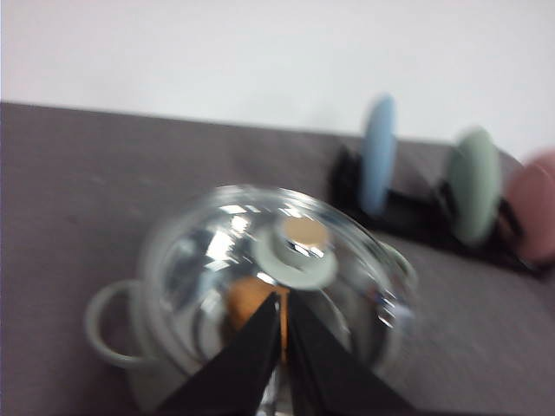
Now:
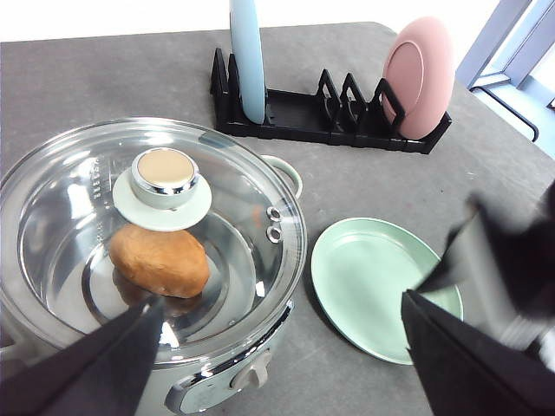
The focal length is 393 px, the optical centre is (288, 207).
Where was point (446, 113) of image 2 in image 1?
out of view
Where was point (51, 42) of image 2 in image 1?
[211, 122]
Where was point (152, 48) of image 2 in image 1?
[287, 140]
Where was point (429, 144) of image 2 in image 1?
[546, 272]
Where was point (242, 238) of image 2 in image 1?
[342, 320]
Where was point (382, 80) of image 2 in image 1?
[503, 199]
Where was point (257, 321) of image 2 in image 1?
hidden
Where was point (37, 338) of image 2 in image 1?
[165, 355]
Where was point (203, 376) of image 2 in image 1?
out of view
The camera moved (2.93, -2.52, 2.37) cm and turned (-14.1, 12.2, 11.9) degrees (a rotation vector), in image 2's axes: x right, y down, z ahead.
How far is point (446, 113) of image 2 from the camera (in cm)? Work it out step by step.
In image 1: out of view, so can't triangulate
Depth by eye ≈ 70.4 cm
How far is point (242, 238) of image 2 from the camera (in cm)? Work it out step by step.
In image 1: (342, 320)
Lens distortion: small
With the camera's turn undone = (342, 320) rotated by (14.1, -12.2, -11.9) degrees = (269, 216)
Shift in x = 269 − 242 = 27 px
Pixels from centre = 269 − 288 = -19 px
Depth = (focal length × move right − pixels from centre × move ahead) ÷ shift = (393 × 2.93 − (-19) × 2.37) ÷ 27 = (1151.49 − (-45.03)) ÷ 27 = 1196.52 ÷ 27 = 44.3 cm
